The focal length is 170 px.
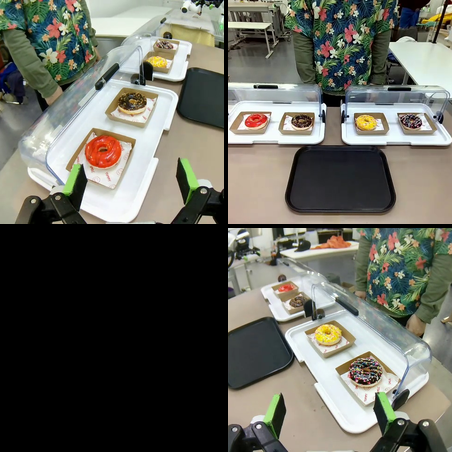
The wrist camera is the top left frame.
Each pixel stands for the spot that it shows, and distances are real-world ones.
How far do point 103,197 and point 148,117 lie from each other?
27.2 centimetres

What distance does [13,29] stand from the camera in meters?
0.488

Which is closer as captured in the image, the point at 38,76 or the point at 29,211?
the point at 29,211

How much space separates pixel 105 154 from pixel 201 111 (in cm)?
35.4

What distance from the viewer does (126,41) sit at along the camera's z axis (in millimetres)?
664

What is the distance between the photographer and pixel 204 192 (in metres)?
0.084

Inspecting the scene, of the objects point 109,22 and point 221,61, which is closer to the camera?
point 221,61

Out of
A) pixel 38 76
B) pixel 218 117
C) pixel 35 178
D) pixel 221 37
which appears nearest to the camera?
pixel 35 178

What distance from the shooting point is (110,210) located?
0.332 metres

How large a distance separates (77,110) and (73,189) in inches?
8.45

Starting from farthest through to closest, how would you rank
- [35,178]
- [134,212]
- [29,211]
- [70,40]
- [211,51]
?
[211,51], [70,40], [35,178], [134,212], [29,211]

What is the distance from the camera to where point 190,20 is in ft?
5.043

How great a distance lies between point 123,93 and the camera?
0.591 metres

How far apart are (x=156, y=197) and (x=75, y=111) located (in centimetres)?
26.1

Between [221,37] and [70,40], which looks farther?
[221,37]

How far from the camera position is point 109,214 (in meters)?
0.321

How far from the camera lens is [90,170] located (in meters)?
0.407

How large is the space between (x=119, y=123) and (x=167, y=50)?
1.756 feet

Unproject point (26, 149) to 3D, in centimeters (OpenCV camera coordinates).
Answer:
(-16.6, 7.1, 29.2)

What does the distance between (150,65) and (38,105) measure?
182.2 centimetres

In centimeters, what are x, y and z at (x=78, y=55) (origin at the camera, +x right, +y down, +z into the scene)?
(-15.7, -26.0, 74.3)

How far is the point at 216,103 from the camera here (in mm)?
534

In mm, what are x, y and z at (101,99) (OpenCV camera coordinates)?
(-38, -45, 610)
